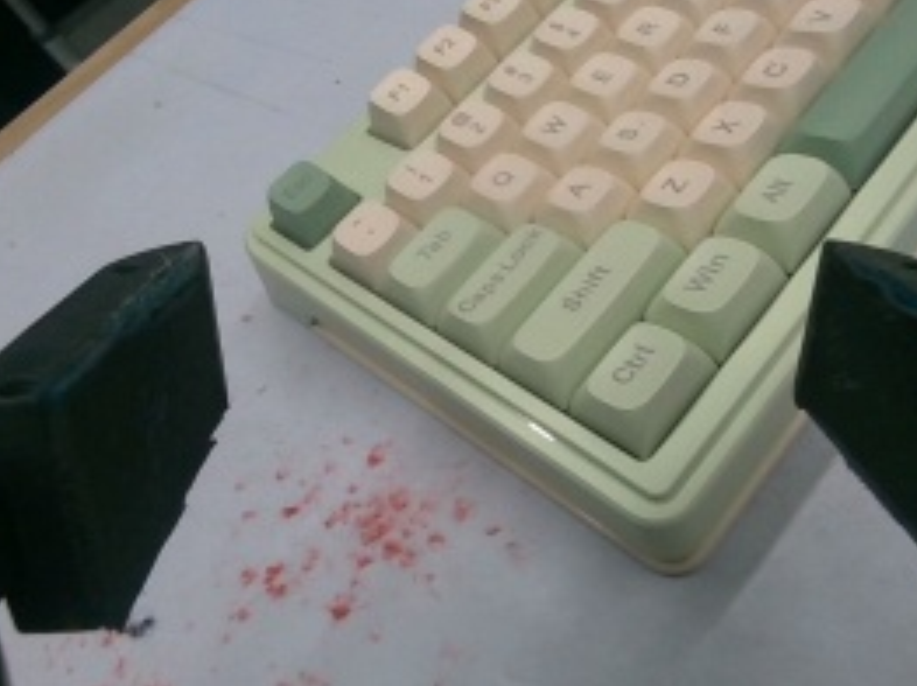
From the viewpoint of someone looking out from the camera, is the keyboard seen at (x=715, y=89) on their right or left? right
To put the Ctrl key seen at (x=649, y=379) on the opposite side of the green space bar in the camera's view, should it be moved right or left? right
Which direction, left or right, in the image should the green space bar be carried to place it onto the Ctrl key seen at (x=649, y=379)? left
